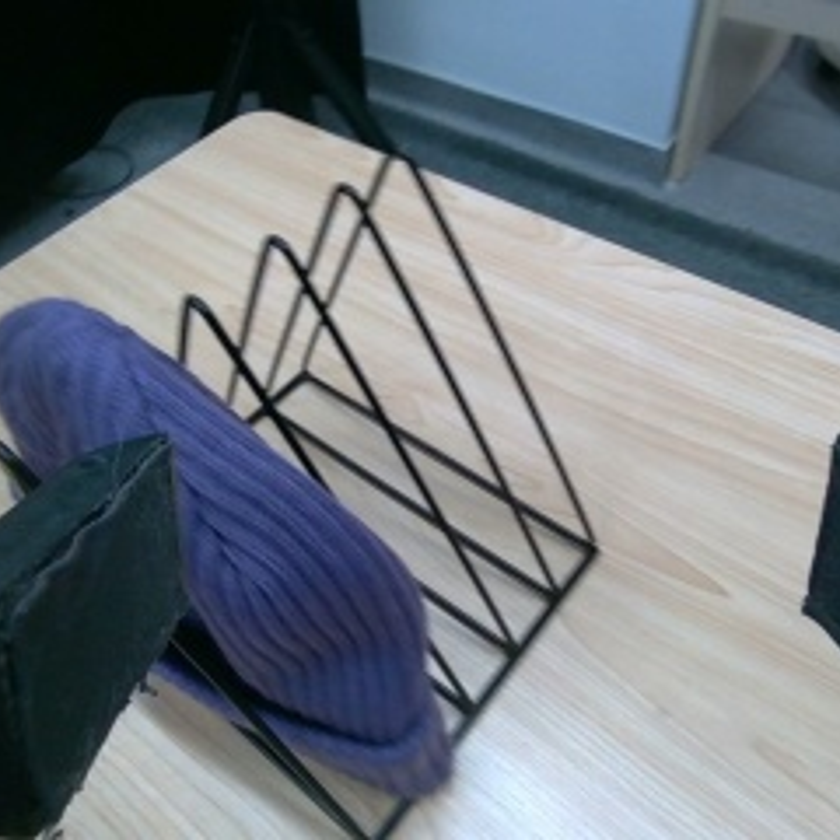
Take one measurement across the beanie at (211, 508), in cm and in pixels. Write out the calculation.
Real span ≈ 20.5 cm
Opposite edges: (26, 306), (449, 768)
Apparent span = √((449 - 26)² + (768 - 306)²) = 626 px
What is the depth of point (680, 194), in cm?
144.6
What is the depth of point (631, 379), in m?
0.42
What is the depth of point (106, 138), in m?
1.72
